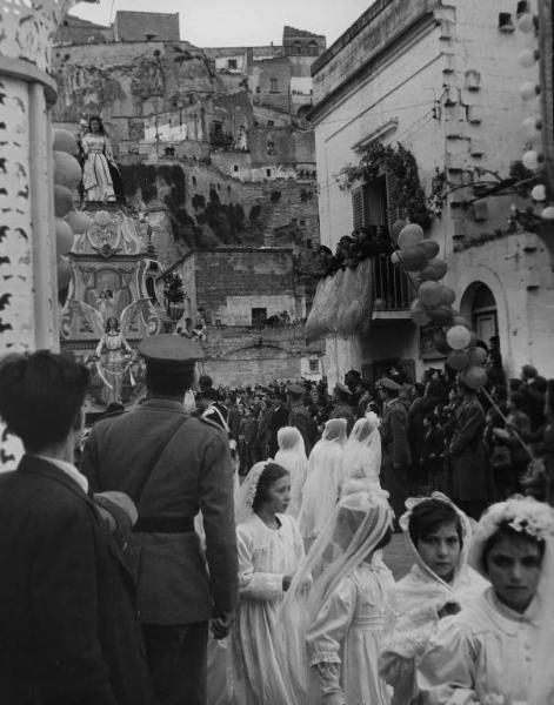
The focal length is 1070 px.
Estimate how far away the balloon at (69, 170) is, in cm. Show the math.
Endpoints: (66, 152), (66, 187)
Real size: about 17.1 cm
Apparent size = 187 - 152 = 35 px
Depth = focal length * real size / apparent size = 1070 * 17.1 / 35 = 522.8 cm
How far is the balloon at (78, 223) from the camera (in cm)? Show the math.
Endpoints: (69, 212), (87, 231)
Real size: about 14.7 cm
Apparent size = sqrt((87 - 69)^2 + (231 - 212)^2) = 26 px
Depth = focal length * real size / apparent size = 1070 * 14.7 / 26 = 605.0 cm
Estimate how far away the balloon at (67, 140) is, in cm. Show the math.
Endpoints: (66, 130), (66, 152)
Real size: about 12.1 cm
Apparent size = 152 - 130 = 22 px
Depth = focal length * real size / apparent size = 1070 * 12.1 / 22 = 588.5 cm
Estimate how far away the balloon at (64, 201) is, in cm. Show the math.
Endpoints: (60, 185), (61, 217)
Real size: about 15.9 cm
Apparent size = sqrt((61 - 60)^2 + (217 - 185)^2) = 32 px
Depth = focal length * real size / apparent size = 1070 * 15.9 / 32 = 531.7 cm
